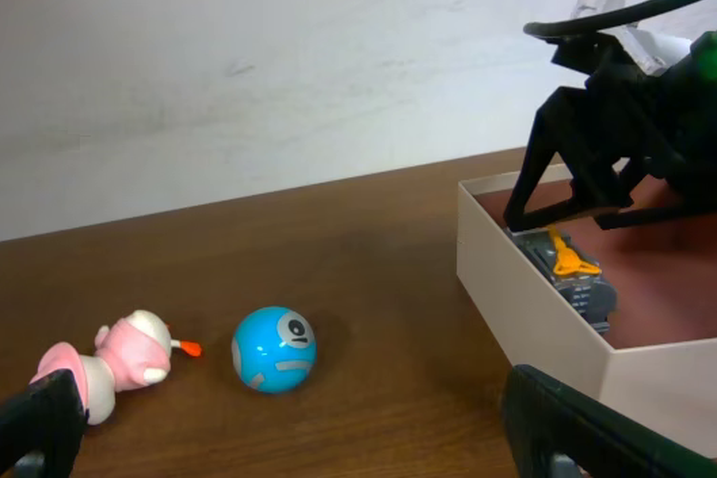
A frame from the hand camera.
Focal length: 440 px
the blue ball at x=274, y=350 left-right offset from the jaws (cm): left: 1.4
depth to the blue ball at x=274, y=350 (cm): 28.6
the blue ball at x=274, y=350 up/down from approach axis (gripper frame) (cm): down: 12.1
